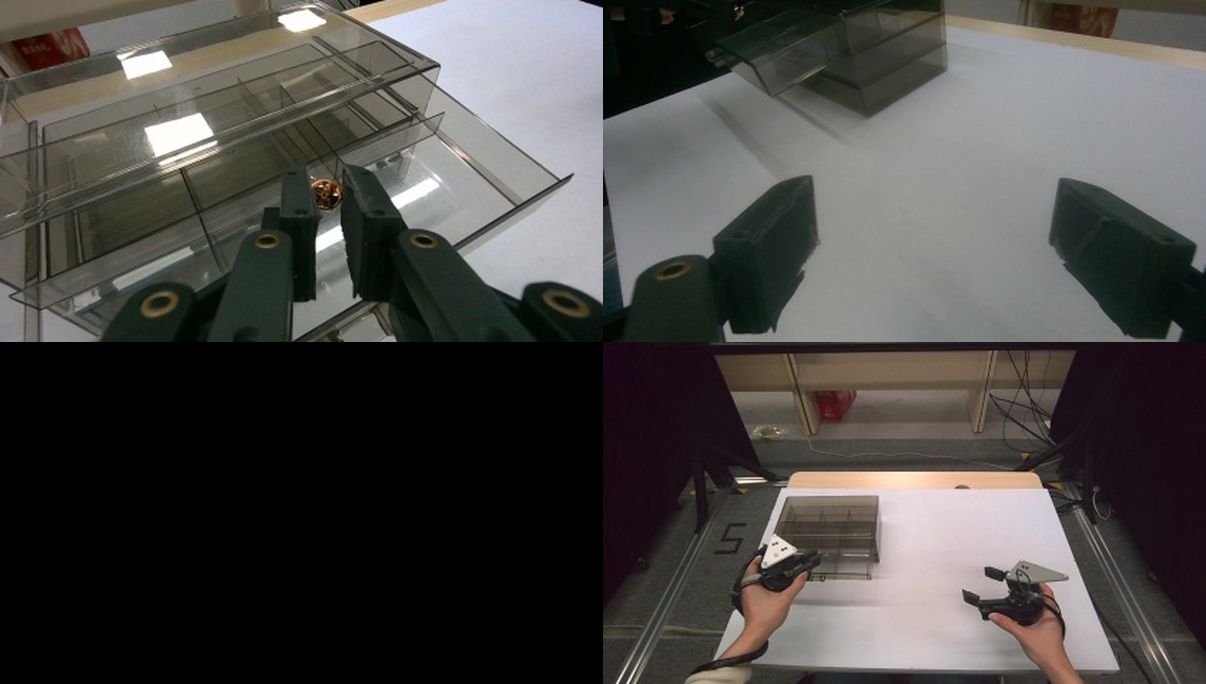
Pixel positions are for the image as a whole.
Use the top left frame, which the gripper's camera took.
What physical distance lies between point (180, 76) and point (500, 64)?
36.8 cm

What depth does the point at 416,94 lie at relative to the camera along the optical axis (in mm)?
190

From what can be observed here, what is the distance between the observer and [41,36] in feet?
4.485

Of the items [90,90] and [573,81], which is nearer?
[90,90]

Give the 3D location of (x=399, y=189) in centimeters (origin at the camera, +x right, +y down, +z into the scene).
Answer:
(8.0, 1.5, 25.8)

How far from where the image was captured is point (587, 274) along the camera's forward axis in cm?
20.6

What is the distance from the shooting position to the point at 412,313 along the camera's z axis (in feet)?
0.210

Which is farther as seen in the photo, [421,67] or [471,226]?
[471,226]

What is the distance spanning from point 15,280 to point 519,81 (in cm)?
45.2

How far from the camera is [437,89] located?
17.9 cm

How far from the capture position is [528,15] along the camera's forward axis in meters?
0.468

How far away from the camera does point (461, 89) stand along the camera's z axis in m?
0.347

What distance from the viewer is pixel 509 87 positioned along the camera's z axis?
1.138ft

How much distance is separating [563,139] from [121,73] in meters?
0.375

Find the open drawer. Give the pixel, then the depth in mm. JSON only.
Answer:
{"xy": [493, 160], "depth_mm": 162}

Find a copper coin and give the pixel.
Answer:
(326, 193)

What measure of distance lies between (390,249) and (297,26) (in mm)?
212

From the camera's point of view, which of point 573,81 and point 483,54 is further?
point 483,54

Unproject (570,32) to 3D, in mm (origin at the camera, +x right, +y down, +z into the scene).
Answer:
(366, -189, 427)
